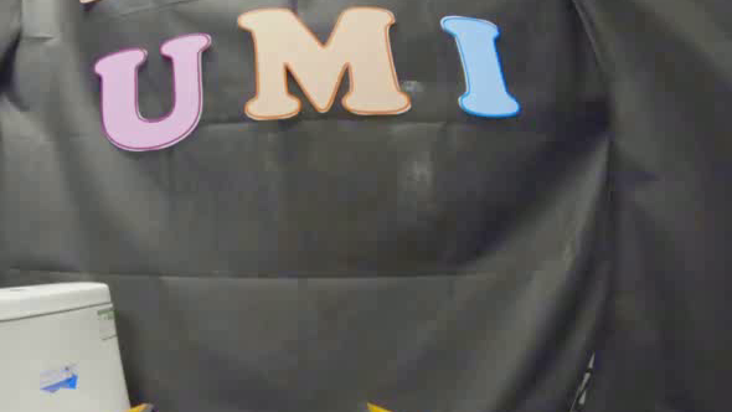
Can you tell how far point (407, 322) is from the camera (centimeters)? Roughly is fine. About 81 centimeters from the camera.
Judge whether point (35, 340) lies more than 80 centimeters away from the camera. no
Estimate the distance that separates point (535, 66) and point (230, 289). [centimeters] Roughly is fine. Around 92 centimeters.
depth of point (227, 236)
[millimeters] 782 millimeters, roughly.
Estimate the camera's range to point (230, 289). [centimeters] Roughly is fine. Maybe 77 centimeters.
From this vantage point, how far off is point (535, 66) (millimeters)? 878 millimeters, roughly.
